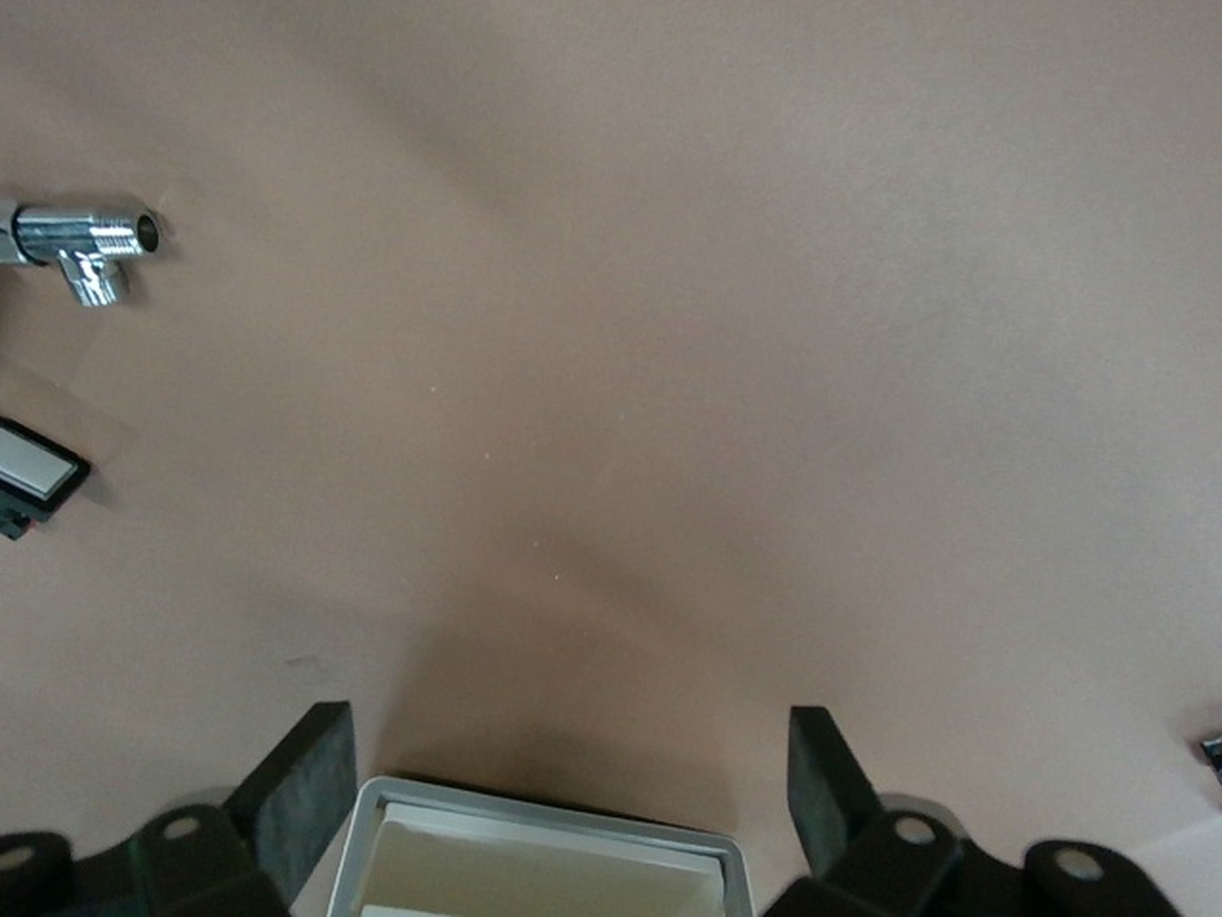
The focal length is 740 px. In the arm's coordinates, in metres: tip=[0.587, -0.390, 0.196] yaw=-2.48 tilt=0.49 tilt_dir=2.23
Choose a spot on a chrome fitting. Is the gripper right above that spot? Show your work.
Chrome fitting: pixel (81, 243)
Spot straight below the gripper: (590, 362)
Offset right in the image ≈ -0.195 m
Offset up in the image ≈ 0.063 m
Image right, in the arm's axes = (cos(yaw), sin(yaw)) = (cos(-2.48), sin(-2.48)) = (-0.789, -0.614)
Image up, in the arm's axes = (-sin(yaw), cos(yaw)) = (0.614, -0.789)
Move = offset right × image right + offset up × image up = -0.195 × (-0.789, -0.614) + 0.063 × (0.614, -0.789) = (0.193, 0.070) m
New position = tip + move = (0.587, -0.390) + (0.193, 0.070) = (0.780, -0.320) m
Length of the move = √(0.193² + 0.070²) = 0.205 m
Lined up (within 0.02 m)? 0.205 ≥ 0.02, so no
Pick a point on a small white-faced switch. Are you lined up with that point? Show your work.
Small white-faced switch: pixel (35, 472)
Spot straight below the gripper: (590, 362)
Offset right in the image ≈ -0.266 m
Offset up in the image ≈ -0.046 m
Image right, in the arm's axes = (cos(yaw), sin(yaw)) = (cos(-2.48), sin(-2.48)) = (-0.789, -0.614)
Image up, in the arm's axes = (-sin(yaw), cos(yaw)) = (0.614, -0.789)
Move = offset right × image right + offset up × image up = -0.266 × (-0.789, -0.614) + (-0.046) × (0.614, -0.789) = (0.182, 0.200) m
New position = tip + move = (0.587, -0.390) + (0.182, 0.200) = (0.769, -0.190) m
Length of the move = √(0.182² + 0.200²) = 0.270 m
Lined up (within 0.02 m)? 0.270 ≥ 0.02, so no
